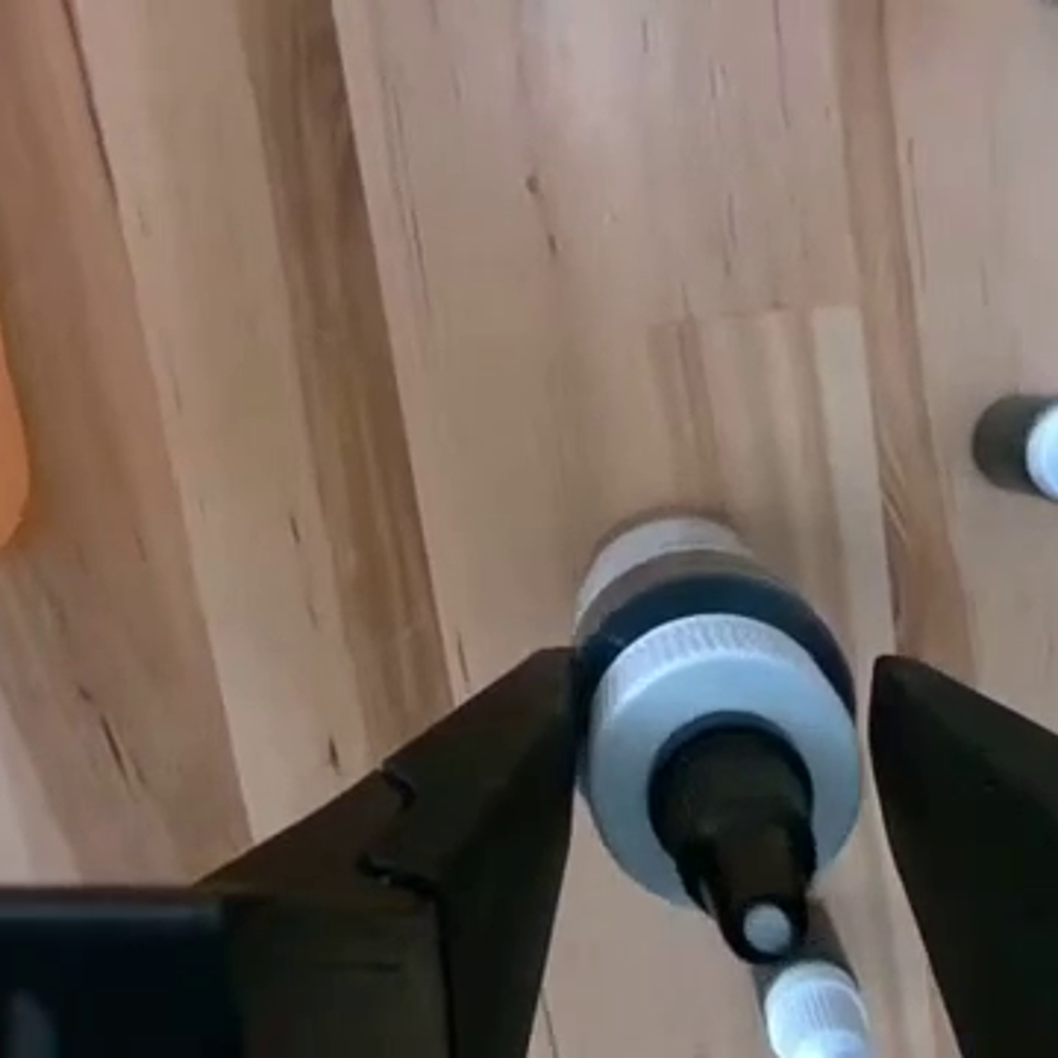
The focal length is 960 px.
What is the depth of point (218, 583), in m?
0.188
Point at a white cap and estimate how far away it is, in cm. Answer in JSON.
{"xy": [812, 1012], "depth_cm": 16.1}
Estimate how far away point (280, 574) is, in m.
0.189
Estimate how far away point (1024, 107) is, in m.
0.181
